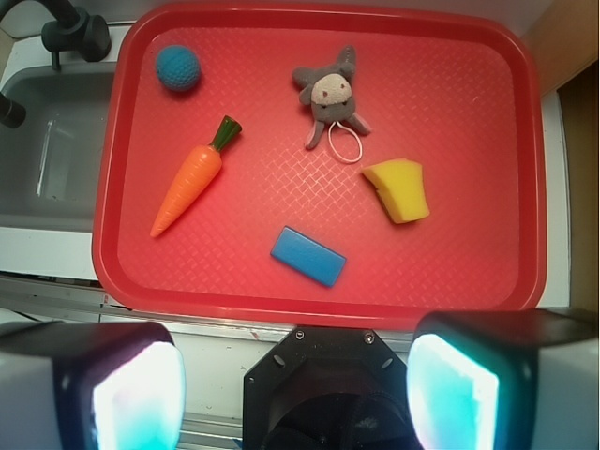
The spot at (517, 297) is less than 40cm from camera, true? Yes.
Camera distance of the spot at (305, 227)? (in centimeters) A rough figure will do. ~28cm.
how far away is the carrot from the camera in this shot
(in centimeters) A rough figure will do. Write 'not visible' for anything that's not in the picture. ~27cm.
